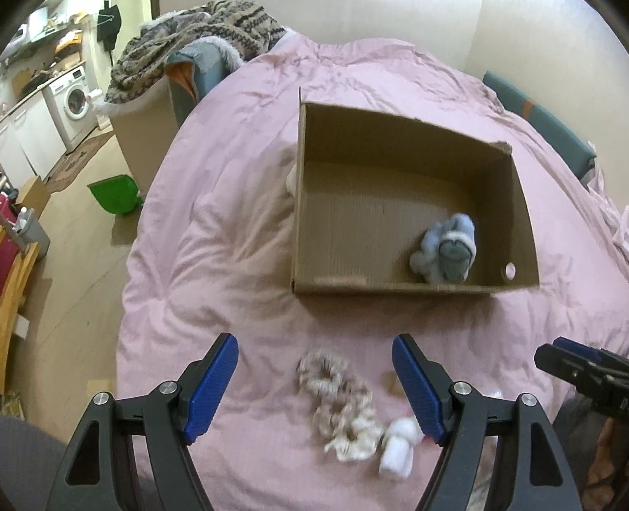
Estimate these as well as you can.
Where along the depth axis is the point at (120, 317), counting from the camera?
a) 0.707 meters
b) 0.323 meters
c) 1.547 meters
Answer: a)
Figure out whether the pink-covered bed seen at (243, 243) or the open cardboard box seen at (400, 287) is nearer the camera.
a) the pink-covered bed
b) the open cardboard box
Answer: b)
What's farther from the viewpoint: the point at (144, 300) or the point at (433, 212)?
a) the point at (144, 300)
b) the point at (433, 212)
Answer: b)
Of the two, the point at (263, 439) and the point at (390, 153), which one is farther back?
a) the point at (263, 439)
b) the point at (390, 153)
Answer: b)
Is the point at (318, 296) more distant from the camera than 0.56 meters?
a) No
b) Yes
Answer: a)
